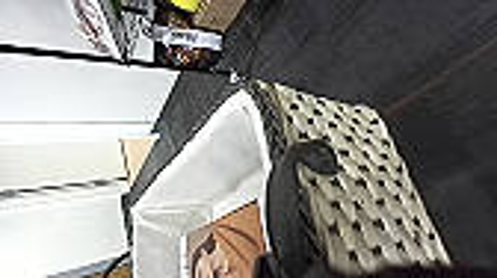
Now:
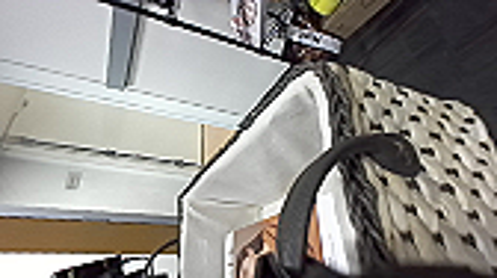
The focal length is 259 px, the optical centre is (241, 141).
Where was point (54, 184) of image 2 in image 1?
out of view
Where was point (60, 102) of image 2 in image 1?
out of view
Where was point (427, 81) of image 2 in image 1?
[312, 69]
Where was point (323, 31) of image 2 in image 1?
[197, 26]
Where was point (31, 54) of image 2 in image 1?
out of view
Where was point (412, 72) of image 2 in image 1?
[298, 60]
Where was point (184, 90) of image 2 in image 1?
[67, 111]
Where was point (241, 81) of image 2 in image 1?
[134, 88]
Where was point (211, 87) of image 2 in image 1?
[100, 101]
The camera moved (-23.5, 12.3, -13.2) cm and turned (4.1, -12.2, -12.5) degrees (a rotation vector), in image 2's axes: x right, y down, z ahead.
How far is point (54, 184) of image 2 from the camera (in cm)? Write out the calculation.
Match in image 1: out of view, so can't triangulate
Depth: about 256.3 cm
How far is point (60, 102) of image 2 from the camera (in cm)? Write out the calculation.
Match in image 1: out of view, so can't triangulate
Depth: about 233.3 cm
